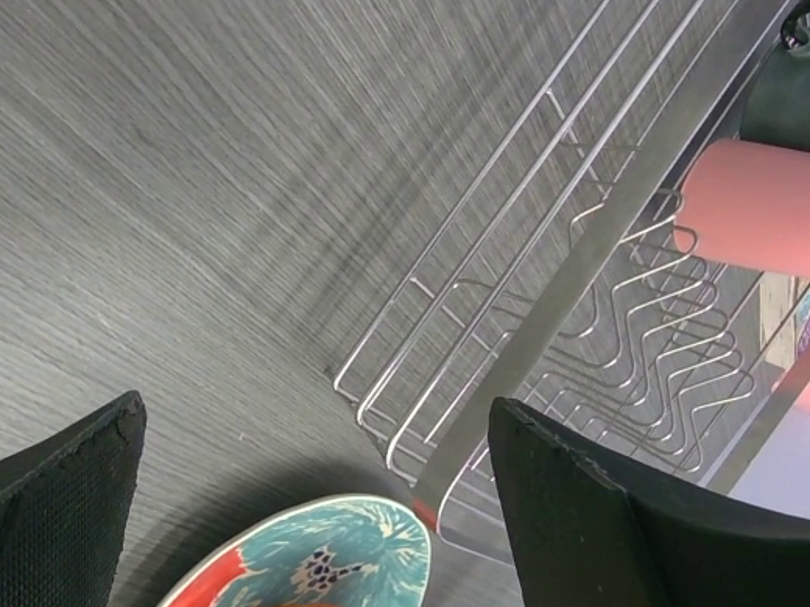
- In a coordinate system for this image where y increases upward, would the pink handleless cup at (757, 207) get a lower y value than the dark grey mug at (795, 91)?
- yes
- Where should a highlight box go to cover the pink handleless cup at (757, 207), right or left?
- right
